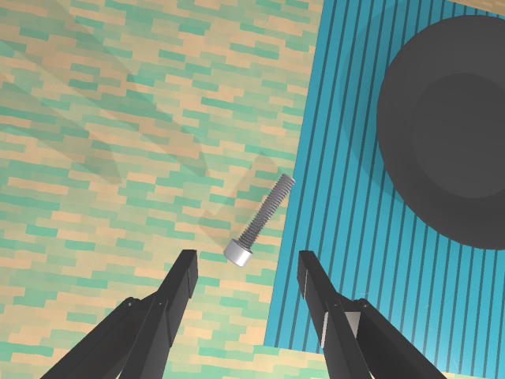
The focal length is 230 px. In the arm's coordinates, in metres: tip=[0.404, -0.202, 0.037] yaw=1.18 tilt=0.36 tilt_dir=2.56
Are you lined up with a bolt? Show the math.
Bolt: pixel (243, 245)
Going straight down, the gripper lands at: (245, 253)
Gap right in the picture ~ -0.001 m
Gap up in the picture ~ 0.006 m
Picture right, in the arm's axes = (cos(yaw), sin(yaw)) = (cos(1.18), sin(1.18)) = (0.381, 0.925)
Picture up, in the arm's axes = (-sin(yaw), cos(yaw)) = (-0.925, 0.381)
Move = gap right * picture right + gap up * picture up = -0.001 * (0.381, 0.925) + 0.006 * (-0.925, 0.381) = (-0.006, 0.001) m
New position = tip + move = (0.404, -0.202) + (-0.006, 0.001) = (0.398, -0.201) m
Distance to move = sqrt((-0.006)**2 + 0.001**2) = 0.006 m
Lined up (within 0.02 m)? 0.006 < 0.02, so yes
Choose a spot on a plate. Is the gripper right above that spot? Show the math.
Plate: pixel (449, 128)
Going straight down, the gripper lands at: (245, 253)
Gap right in the picture ~ 0.227 m
Gap up in the picture ~ 0.131 m
Picture right, in the arm's axes = (cos(yaw), sin(yaw)) = (cos(1.18), sin(1.18)) = (0.381, 0.925)
Picture up, in the arm's axes = (-sin(yaw), cos(yaw)) = (-0.925, 0.381)
Move = gap right * picture right + gap up * picture up = 0.227 * (0.381, 0.925) + 0.131 * (-0.925, 0.381) = (-0.035, 0.260) m
New position = tip + move = (0.404, -0.202) + (-0.035, 0.260) = (0.369, 0.058) m
Distance to move = sqrt((-0.035)**2 + 0.260**2) = 0.262 m
Lined up (within 0.02 m)? 0.262 >= 0.02, so no
